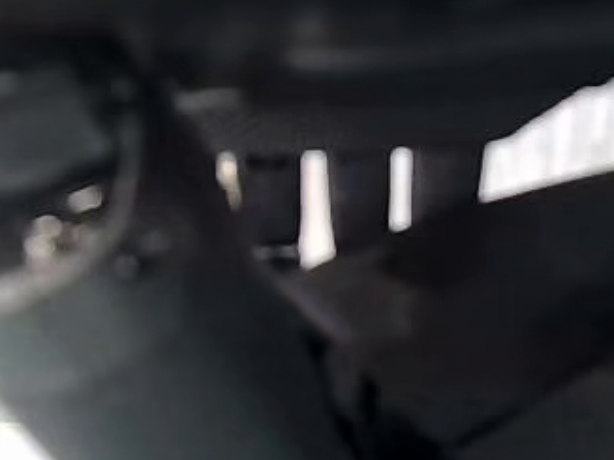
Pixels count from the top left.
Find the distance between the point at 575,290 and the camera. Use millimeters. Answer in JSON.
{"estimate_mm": 92}
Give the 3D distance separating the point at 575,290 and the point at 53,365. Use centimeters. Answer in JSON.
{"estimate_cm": 7.9}
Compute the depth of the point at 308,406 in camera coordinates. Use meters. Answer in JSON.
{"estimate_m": 0.075}
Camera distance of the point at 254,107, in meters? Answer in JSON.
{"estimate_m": 0.086}
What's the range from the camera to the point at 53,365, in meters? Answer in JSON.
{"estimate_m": 0.065}
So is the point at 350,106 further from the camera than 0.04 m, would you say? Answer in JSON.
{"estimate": true}
